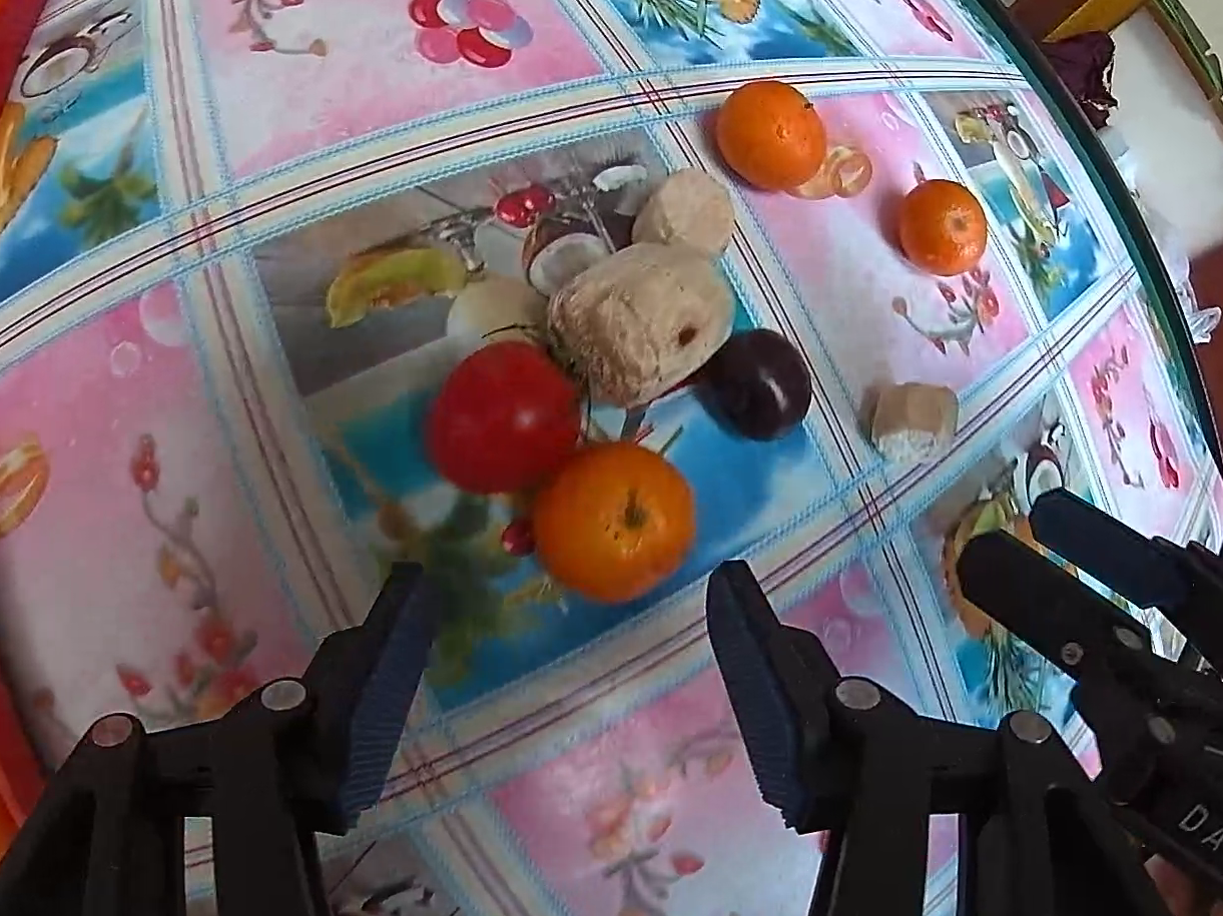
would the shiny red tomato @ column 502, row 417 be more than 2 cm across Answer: Yes.
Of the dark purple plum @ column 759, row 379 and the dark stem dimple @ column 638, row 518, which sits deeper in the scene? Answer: The dark purple plum.
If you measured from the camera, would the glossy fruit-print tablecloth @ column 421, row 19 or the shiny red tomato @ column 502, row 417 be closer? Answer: The shiny red tomato.
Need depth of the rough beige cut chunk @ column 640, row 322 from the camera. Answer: 12.7 cm.
